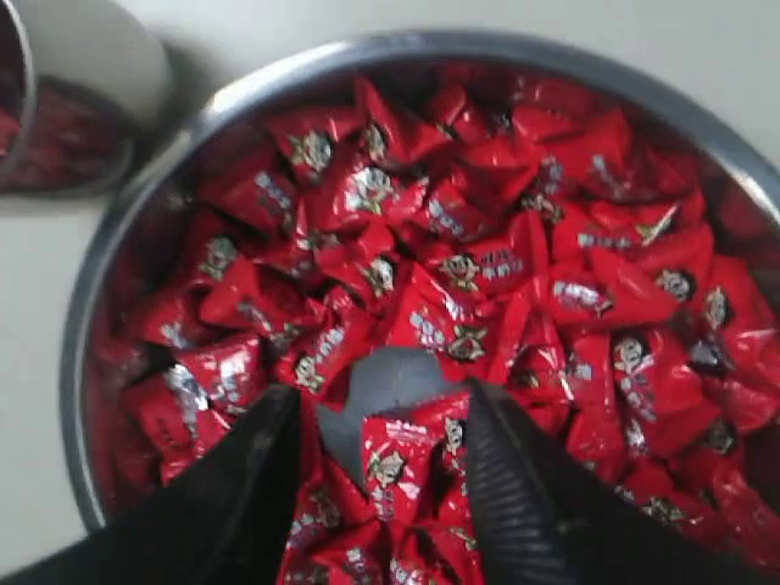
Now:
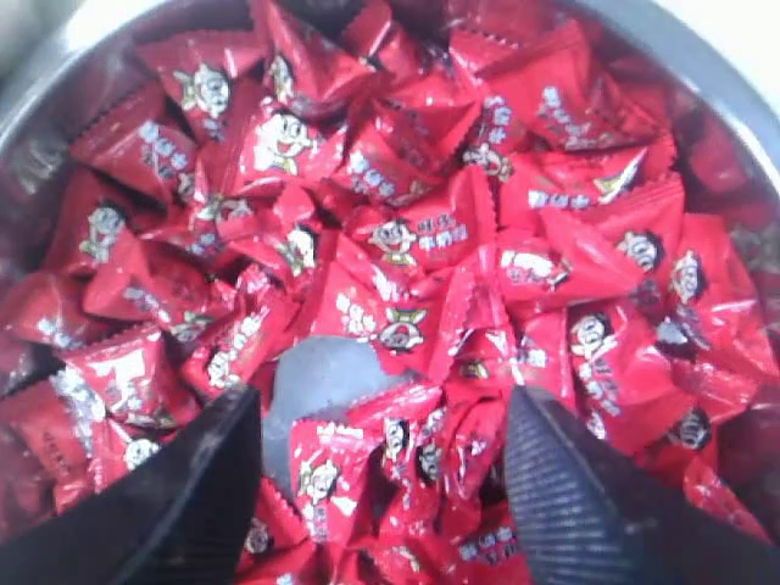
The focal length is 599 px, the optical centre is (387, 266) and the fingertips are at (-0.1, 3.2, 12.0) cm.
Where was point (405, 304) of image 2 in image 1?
[470, 322]
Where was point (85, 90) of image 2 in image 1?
[218, 148]
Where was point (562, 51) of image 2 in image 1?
[608, 129]
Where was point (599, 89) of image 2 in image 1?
[639, 157]
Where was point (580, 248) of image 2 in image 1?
[623, 281]
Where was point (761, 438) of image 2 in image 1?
out of view
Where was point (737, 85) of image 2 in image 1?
[754, 158]
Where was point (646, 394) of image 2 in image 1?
[680, 405]
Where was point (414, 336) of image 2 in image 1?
[477, 350]
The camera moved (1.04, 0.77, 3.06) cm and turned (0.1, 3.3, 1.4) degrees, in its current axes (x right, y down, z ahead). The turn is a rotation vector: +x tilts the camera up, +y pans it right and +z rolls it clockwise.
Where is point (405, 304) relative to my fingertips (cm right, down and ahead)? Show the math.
In image 1: (470, 322)
Lens distortion: small
Corrected for the turn = (470, 322) rotated by (-0.1, -3.3, -1.4) degrees = (436, 321)
Disparity in x = 436 − 405 = 31 px
Pixels from centre = 436 − 387 = 49 px
Depth = (focal length × move right − pixels from centre × move ahead) ÷ disparity = (599 × 1.04 − 49 × 3.06) ÷ 31 = (622.96 − 149.94) ÷ 31 = 473.02 ÷ 31 = 15.3 cm
Right of the camera = (x − centre x) × depth ÷ focal length = (405 − 387) × 15.3 ÷ 599 = 0.5 cm
Down from the camera = (y − centre y) × depth ÷ focal length = (304 − 266) × 15.3 ÷ 599 = 1.0 cm
Offset = (right, down, depth) − fingertips = (0.5, 1.0, 15.3) − (-0.1, 3.2, 12.0) = (0.6, -2.2, 3.3) cm
Between the fingers? no
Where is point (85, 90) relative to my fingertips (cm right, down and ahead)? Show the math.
In image 1: (218, 148)
Lens distortion: small
Corrected for the turn = (218, 148) rotated by (-0.1, -3.3, -1.4) degrees = (177, 152)
Disparity in x = 177 − 85 = 92 px
Pixels from centre = 177 − 387 = -210 px
Depth = (focal length × move right − pixels from centre × move ahead) ÷ disparity = (599 × 1.04 − (-210) × 3.06) ÷ 92 = (622.96 − (-642.6)) ÷ 92 = 1265.56 ÷ 92 = 13.8 cm
Right of the camera = (x − centre x) × depth ÷ focal length = (85 − 387) × 13.8 ÷ 599 = -7.0 cm
Down from the camera = (y − centre y) × depth ÷ focal length = (90 − 266) × 13.8 ÷ 599 = -4.1 cm
Offset = (right, down, depth) − fingertips = (-7.0, -4.1, 13.8) − (-0.1, 3.2, 12.0) = (-6.9, -7.3, 1.8) cm
Between the fingers? no
